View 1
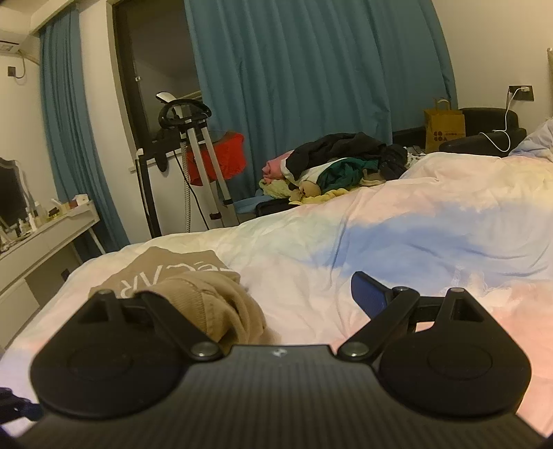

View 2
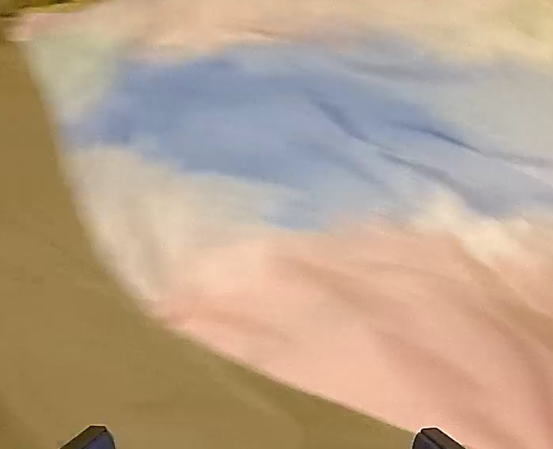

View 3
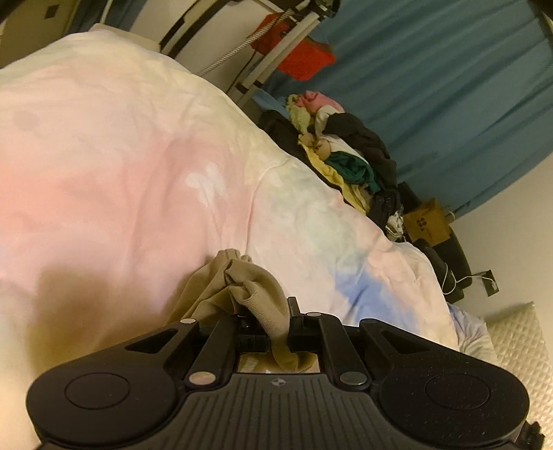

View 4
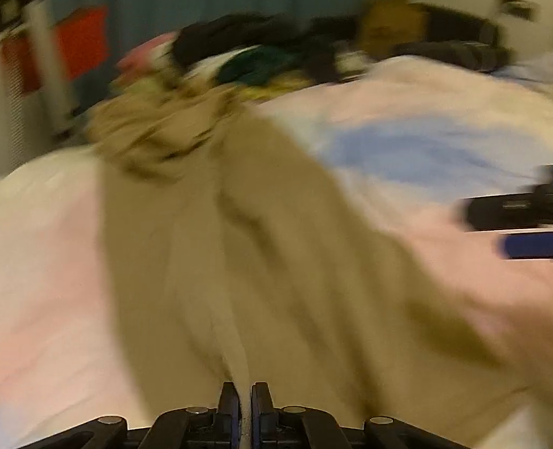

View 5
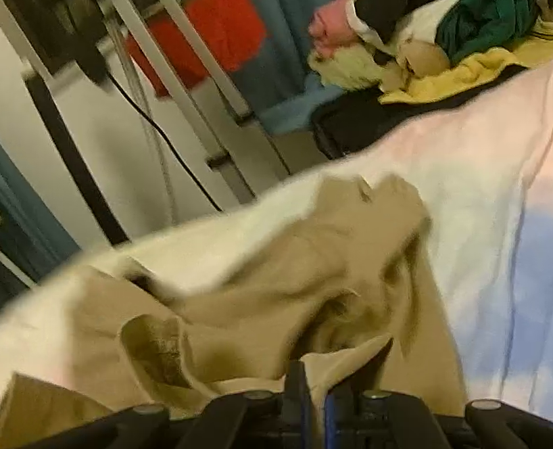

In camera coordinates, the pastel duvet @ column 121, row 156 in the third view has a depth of 22 cm.
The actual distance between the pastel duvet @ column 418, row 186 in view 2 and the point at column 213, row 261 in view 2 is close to 14 cm.
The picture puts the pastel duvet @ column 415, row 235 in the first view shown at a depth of 39 cm.
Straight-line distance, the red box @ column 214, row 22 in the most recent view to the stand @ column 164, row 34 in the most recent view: 12 cm.
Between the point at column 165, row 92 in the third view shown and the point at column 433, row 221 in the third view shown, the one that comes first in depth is the point at column 165, row 92 in the third view shown.
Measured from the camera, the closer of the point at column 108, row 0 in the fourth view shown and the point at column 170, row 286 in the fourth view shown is the point at column 170, row 286 in the fourth view shown.
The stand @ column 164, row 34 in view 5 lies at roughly 102 cm from the camera.
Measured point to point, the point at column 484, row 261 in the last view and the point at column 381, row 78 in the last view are 82 cm apart.
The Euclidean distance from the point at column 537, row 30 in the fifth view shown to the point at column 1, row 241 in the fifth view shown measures 186 cm.
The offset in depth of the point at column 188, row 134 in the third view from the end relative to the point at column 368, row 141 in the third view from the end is -79 cm.
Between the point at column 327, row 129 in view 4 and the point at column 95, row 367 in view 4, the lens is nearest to the point at column 95, row 367 in view 4.
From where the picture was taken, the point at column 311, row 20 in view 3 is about 69 cm away.
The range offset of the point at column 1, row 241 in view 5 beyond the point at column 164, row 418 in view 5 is 166 cm.
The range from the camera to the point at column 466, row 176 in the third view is 145 cm.
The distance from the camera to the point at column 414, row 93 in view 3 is 116 cm.
